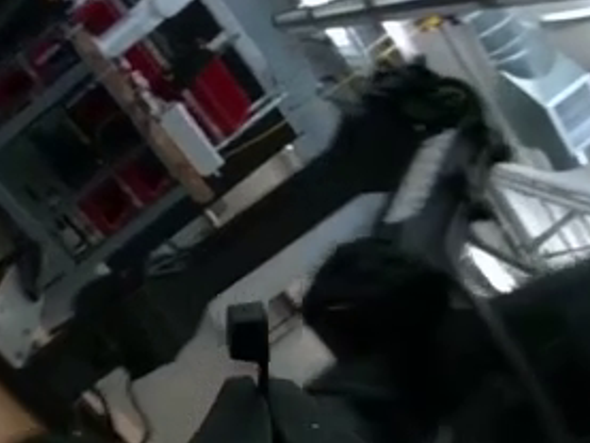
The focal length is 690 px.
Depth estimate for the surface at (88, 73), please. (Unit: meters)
2.437

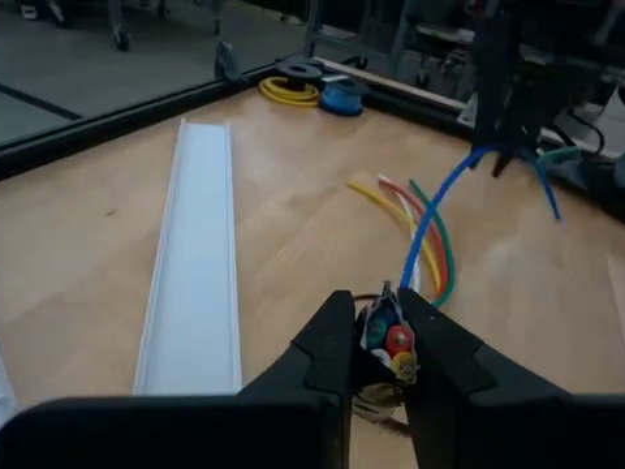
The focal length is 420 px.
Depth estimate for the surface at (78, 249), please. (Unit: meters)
0.284

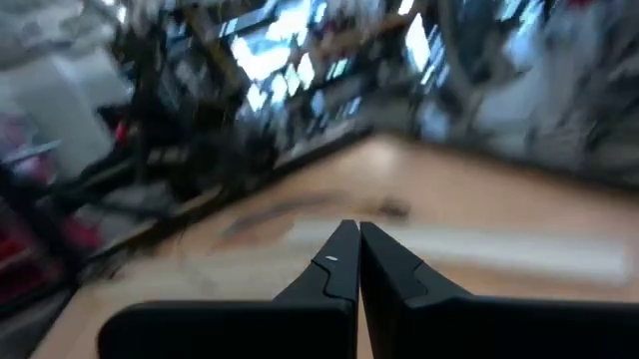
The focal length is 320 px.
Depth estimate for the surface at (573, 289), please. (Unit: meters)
0.248

